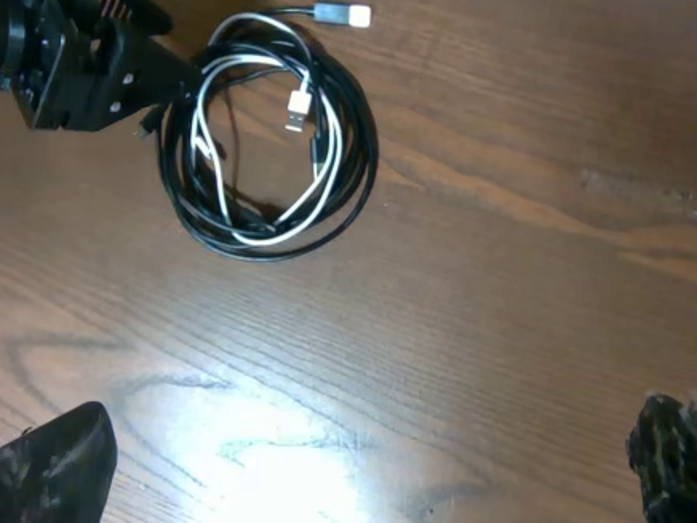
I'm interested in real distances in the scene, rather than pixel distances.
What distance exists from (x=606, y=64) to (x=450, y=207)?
0.477 feet

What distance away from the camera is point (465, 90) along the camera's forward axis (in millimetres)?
366

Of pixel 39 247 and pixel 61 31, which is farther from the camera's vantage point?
pixel 39 247

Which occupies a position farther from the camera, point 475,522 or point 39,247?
point 39,247

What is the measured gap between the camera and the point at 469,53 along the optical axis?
14.45 inches

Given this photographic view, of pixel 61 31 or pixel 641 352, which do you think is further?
pixel 641 352

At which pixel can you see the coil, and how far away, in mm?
[270,139], 386 mm

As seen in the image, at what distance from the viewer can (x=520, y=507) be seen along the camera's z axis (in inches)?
13.79

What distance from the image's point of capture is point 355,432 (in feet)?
1.212

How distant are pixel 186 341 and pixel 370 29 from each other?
26.7 centimetres

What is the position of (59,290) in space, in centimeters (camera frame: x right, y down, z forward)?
(-22.4, 2.2, 40.7)

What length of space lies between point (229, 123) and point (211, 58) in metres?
0.047

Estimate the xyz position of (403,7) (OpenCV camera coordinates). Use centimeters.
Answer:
(4.0, -18.4, 37.5)

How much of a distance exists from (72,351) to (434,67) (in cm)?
34.6

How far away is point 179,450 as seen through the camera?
0.389 metres

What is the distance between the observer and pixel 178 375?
391 millimetres

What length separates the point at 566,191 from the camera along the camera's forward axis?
353 millimetres

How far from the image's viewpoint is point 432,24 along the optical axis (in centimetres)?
37.2
